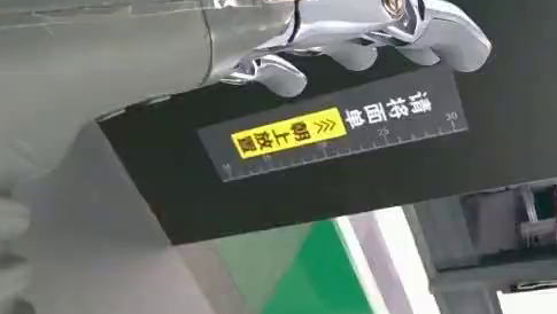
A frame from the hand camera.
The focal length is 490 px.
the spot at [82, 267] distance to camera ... 40.9 cm
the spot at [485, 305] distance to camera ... 309.1 cm
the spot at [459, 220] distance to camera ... 301.2 cm
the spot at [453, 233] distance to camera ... 306.4 cm
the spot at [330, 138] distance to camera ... 36.5 cm
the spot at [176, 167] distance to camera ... 44.2 cm
